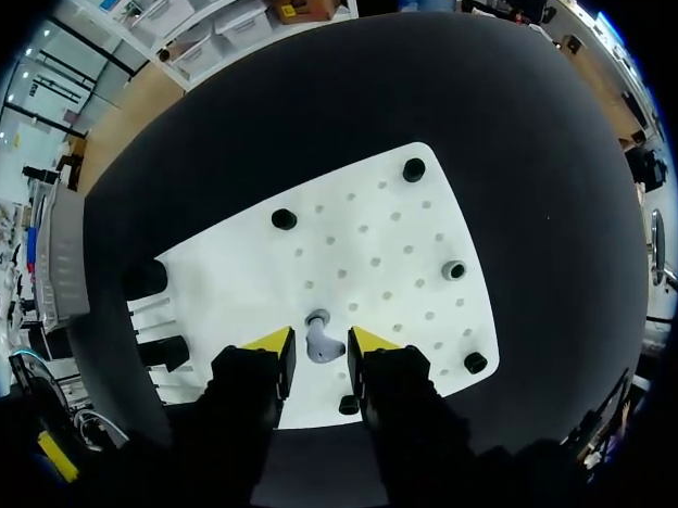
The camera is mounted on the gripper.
- Which one's further back, the board at (364, 233) or the earbud at (319, 343)? Return JSON.
- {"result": "board"}
- So how far away from us is point (490, 113) in this picture? In centimetres, please. Return JSON.
- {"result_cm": 12.3}
- Can you tell how far point (418, 135) is from the camera? In centimetres, please. Return JSON.
- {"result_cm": 13.2}
- Where along the depth axis is point (524, 278), counting from the camera? In centimetres, please. Return JSON.
- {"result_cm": 11.7}
- How far is point (487, 140) from where the picture was taken? In centimetres, please. Return JSON.
- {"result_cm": 12.4}
- Tell me the distance from the camera to point (352, 317). In centimetres, please. Return JSON.
- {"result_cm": 12.7}
